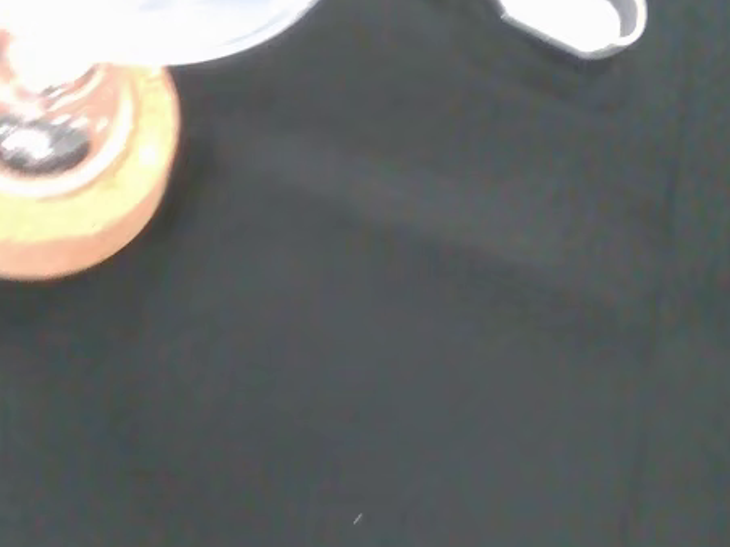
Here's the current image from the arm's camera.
**Question:** Please report the distance between the lens and the spot at pixel (359,307). A rough figure will do.
**Answer:** 32 cm

**Question:** Is the spot at pixel (423,355) at less than 58 cm from the camera? (Y/N)
**Answer:** Y

**Question:** What's the distance from my viewpoint to the spot at pixel (91,104)? A rough figure will do.
**Answer:** 27 cm

**Question:** Find the depth of the spot at pixel (373,68). A rough figure will do.
**Answer:** 35 cm

**Question:** Need depth of the spot at pixel (425,444) from the camera. A rough figure will do.
**Answer:** 31 cm

